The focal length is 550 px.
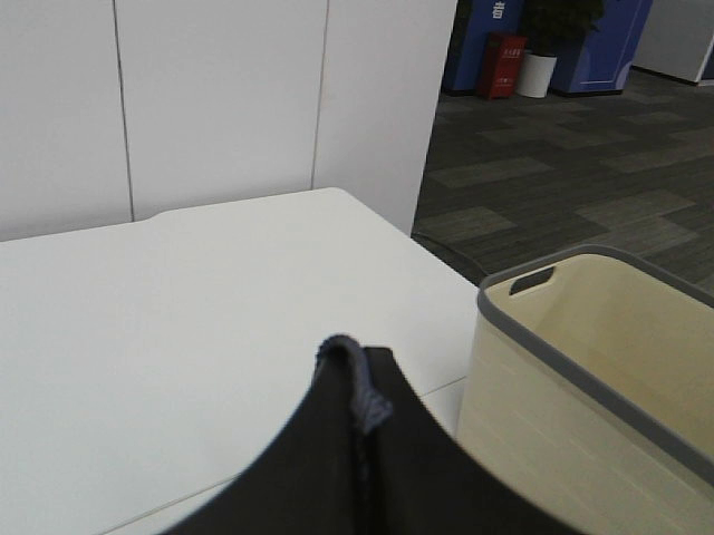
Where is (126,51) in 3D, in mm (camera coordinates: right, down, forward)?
(-375, -315, 913)

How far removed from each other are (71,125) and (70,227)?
186 millimetres

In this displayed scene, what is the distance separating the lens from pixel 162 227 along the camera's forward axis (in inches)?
39.41

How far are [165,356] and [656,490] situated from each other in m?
0.558

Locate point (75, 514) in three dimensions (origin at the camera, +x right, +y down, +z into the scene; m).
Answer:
(-0.261, 0.253, 0.518)

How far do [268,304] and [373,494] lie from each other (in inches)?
29.94

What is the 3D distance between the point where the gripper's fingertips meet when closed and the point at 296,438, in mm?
40

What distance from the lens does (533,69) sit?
5.185 metres

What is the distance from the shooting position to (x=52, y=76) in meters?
0.866

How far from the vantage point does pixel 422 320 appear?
0.843 m

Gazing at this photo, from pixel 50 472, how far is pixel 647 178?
3863 mm

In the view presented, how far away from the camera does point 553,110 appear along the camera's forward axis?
494.2 cm

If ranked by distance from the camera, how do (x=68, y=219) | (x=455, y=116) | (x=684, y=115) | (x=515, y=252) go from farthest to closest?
1. (x=684, y=115)
2. (x=455, y=116)
3. (x=515, y=252)
4. (x=68, y=219)

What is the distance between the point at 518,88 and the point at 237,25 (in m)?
4.796

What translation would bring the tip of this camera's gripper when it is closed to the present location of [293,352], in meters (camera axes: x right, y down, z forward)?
(-0.082, 0.117, 0.626)

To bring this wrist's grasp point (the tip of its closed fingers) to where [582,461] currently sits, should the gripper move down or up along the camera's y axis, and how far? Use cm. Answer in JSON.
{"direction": "down", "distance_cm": 16.2}

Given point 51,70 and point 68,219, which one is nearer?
point 51,70

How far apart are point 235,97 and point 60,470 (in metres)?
0.722

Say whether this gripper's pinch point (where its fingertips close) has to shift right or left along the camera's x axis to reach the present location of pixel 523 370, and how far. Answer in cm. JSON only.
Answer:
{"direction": "right", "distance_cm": 15.9}

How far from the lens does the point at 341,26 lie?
1145 mm

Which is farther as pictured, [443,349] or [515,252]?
[515,252]

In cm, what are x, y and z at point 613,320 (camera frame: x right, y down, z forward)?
(32.2, 9.6, 69.2)

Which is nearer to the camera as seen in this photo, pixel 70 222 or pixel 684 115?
pixel 70 222

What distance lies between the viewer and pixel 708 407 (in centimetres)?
61.4

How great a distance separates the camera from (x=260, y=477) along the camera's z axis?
0.234 ft

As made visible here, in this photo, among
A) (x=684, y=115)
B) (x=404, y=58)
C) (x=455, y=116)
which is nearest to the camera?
(x=404, y=58)

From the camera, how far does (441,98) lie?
4946 millimetres
